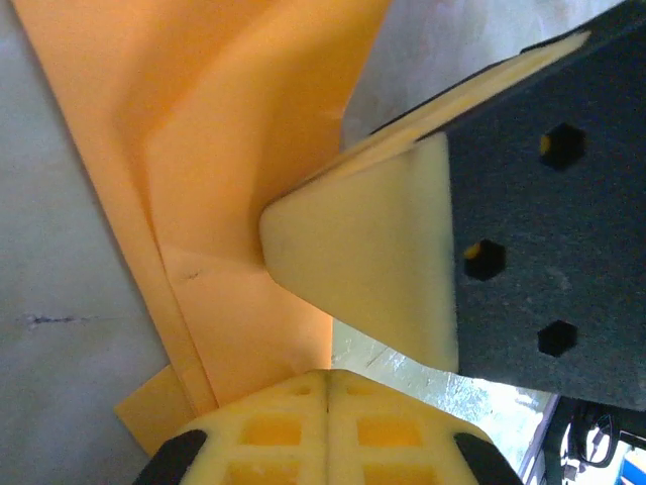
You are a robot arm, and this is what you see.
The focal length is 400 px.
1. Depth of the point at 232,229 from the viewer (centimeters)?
7.6 cm
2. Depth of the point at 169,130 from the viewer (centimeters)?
6.5 cm
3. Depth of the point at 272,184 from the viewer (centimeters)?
8.2 cm
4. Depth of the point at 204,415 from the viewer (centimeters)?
7.1 cm
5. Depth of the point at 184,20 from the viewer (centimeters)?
6.5 cm
